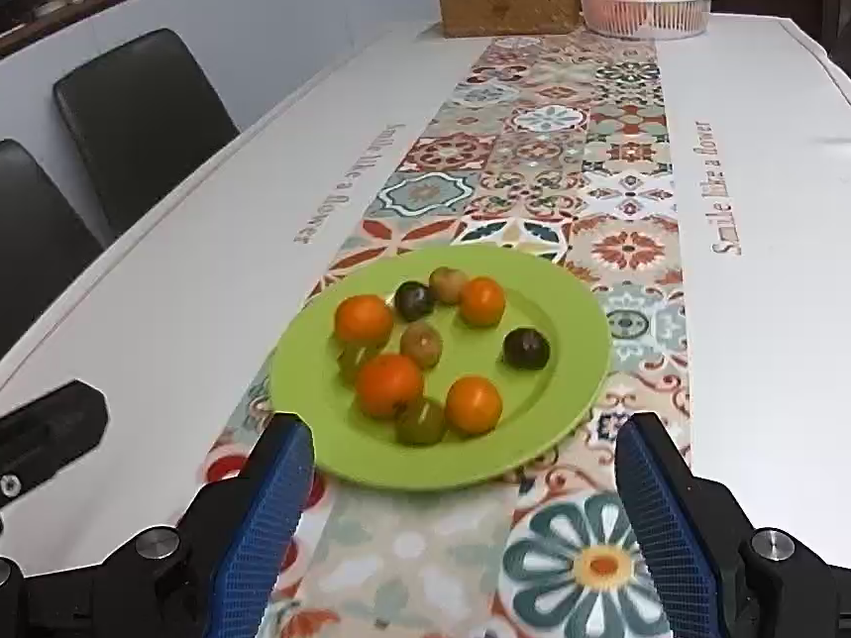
(1) Given the white plastic basket at (673, 5) and the green plate at (546, 402), return the one farther from the camera.
a. the green plate
b. the white plastic basket
Solution: b. the white plastic basket
(2) Estimate the green plate at (546, 402)'s real width, not how big it looks in the image.
a. 1580 millimeters
b. 805 millimeters
c. 209 millimeters
d. 410 millimeters
Solution: c. 209 millimeters
(3) Work out how far the woven box at (535, 0) is from the camera's viewpoint.
a. 1039 millimeters
b. 2275 millimeters
c. 1537 millimeters
Solution: a. 1039 millimeters
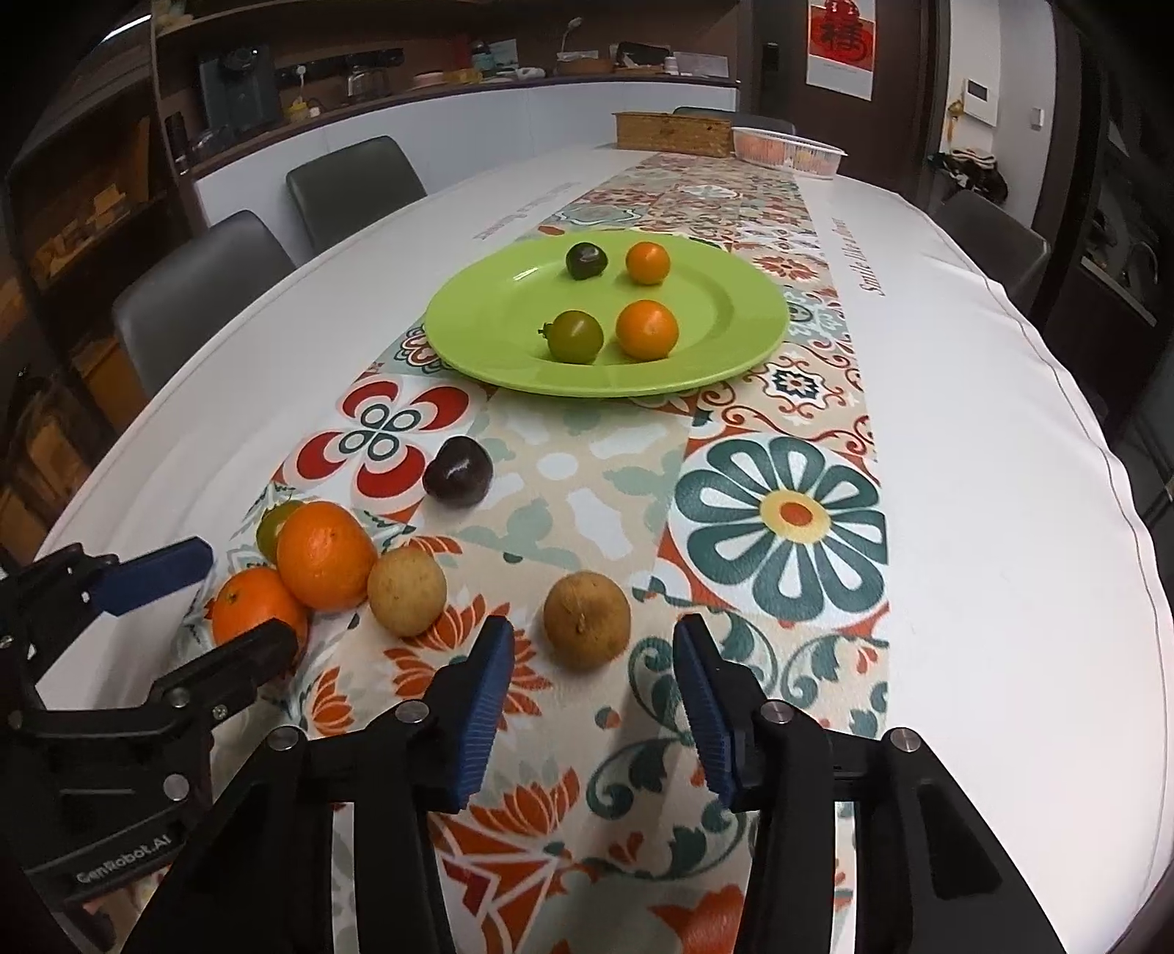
(4) Given the green plate at (483, 323) and the small orange at (323, 548), return the one farther from the camera.
a. the small orange
b. the green plate
Solution: b. the green plate
(5) Estimate the brown fruit at (585, 614)'s real width, not how big it looks in the image.
a. 25 millimeters
b. 15 millimeters
Solution: a. 25 millimeters
(6) Work out how far the brown fruit at (585, 614) is from the camera's viewpoint.
a. 122 millimeters
b. 73 millimeters
c. 26 millimeters
d. 43 millimeters
Solution: a. 122 millimeters
